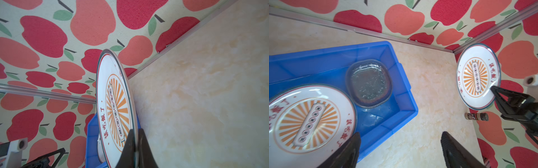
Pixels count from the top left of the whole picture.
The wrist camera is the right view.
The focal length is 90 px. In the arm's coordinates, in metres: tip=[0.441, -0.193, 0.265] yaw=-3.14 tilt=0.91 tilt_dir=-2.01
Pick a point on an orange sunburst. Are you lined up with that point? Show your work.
Orange sunburst: pixel (308, 119)
Going straight down, the gripper lands at: (362, 122)
Gap right in the image ~ -0.126 m
Gap up in the image ~ 0.012 m
Image right, in the arm's axes = (cos(yaw), sin(yaw)) = (cos(-3.14), sin(-3.14)) = (-1.000, -0.002)
Image up, in the arm's axes = (-sin(yaw), cos(yaw)) = (0.002, -1.000)
Move = gap right * image right + gap up * image up = -0.126 * (-1.000, -0.002) + 0.012 * (0.002, -1.000) = (0.126, -0.012) m
Goal = tip + move = (0.441, -0.193) + (0.126, -0.012) = (0.567, -0.205) m
Distance to move = sqrt(0.126**2 + (-0.012)**2) = 0.127 m
Lined up (within 0.02 m)? 0.127 >= 0.02, so no
